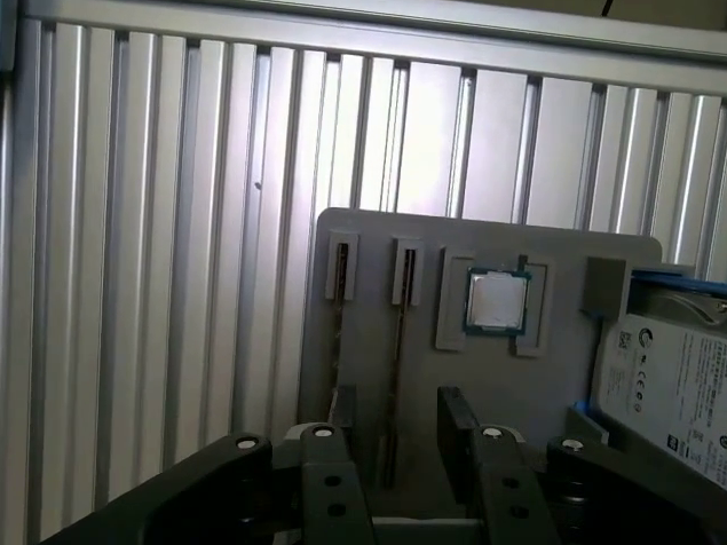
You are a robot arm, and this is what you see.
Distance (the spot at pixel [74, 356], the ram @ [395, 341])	19 cm.
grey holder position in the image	[547, 376]
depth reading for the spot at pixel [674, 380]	20 cm.
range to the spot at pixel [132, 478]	28 cm.
